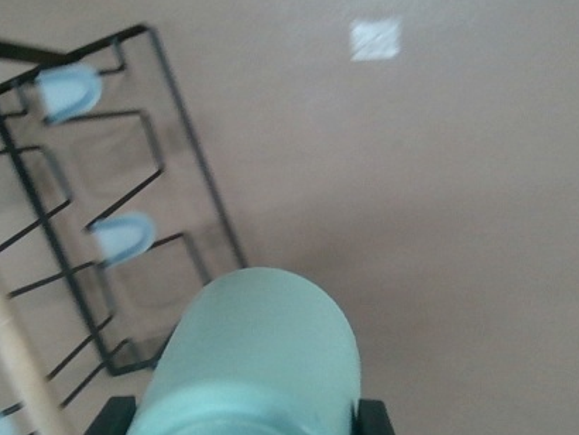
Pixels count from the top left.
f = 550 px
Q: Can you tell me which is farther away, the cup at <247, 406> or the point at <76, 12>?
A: point at <76, 12>
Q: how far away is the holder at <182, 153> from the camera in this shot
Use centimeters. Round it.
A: 38
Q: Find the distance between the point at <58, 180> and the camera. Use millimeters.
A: 392
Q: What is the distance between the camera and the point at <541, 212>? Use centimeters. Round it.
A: 37
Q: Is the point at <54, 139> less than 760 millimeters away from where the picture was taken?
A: Yes
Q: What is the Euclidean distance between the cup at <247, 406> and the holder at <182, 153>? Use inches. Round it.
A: 11
